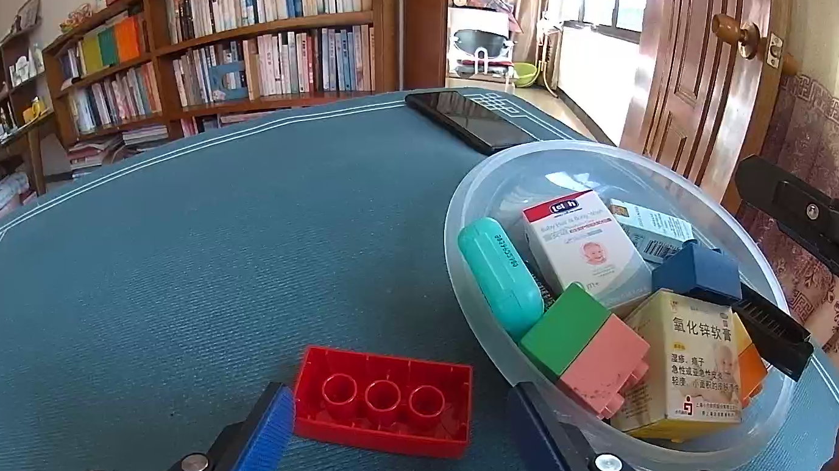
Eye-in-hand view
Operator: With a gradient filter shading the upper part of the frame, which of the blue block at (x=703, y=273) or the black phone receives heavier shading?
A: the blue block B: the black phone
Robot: B
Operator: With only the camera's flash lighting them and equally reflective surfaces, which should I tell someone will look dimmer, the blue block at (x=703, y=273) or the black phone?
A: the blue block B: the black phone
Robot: B
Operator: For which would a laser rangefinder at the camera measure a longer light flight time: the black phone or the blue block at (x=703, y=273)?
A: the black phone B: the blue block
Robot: A
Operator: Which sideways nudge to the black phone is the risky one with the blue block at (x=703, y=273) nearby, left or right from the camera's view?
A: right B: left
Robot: A
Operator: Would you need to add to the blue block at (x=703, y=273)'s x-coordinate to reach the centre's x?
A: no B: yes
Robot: A
